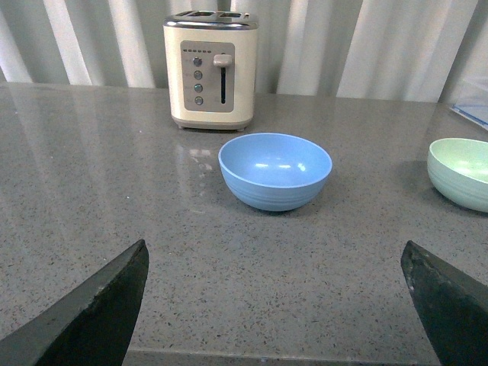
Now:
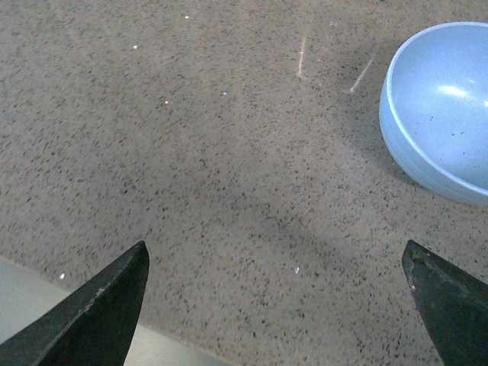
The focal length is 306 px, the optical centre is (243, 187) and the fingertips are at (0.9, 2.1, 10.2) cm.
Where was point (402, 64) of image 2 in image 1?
[226, 156]
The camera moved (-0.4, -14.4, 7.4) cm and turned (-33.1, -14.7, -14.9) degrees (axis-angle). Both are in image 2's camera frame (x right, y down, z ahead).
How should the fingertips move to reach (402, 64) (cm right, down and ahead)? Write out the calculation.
In image 1: (226, 156)
Lens distortion: small
Corrected for the turn = (226, 156) rotated by (33.1, 14.7, 14.9) degrees = (354, -55)
Disparity in y = -55 − 64 = -119 px
Pixels from centre = -55 − 187 = -242 px
Depth = (focal length × move down − pixels from centre × move ahead) / disparity = (306 × (-14.4) − (-242) × 7.4) / (-119) = (-4406.4 − (-1790.8)) / (-119) = -2615.6 / (-119) = 22.0 cm
Right of the camera ≈ 11.6 cm
Down from the camera ≈ -9.0 cm
Offset = (right, down, depth) − fingertips = (11.6, -9.0, 22.0) − (0.9, 2.1, 10.2) = (10.7, -11.1, 11.8) cm
Between the fingers? no
